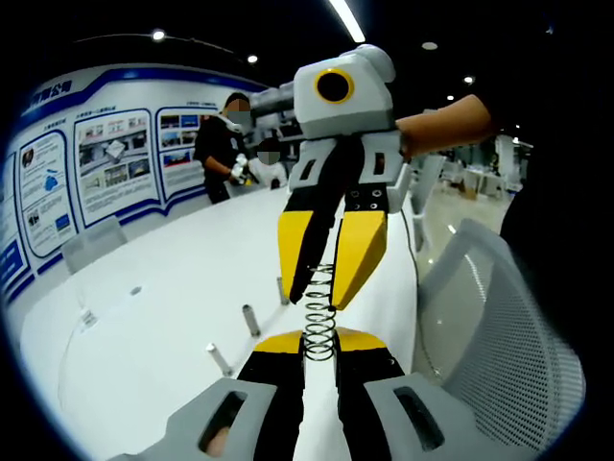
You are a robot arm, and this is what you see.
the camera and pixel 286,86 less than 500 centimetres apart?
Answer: yes
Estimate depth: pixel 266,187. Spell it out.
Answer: one hundred sixty-six centimetres
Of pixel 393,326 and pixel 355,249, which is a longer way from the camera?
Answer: pixel 393,326
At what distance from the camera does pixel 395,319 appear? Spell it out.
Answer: twenty-nine centimetres
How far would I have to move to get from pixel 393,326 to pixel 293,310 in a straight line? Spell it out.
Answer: seventeen centimetres
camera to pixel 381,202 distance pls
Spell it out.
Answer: ten centimetres
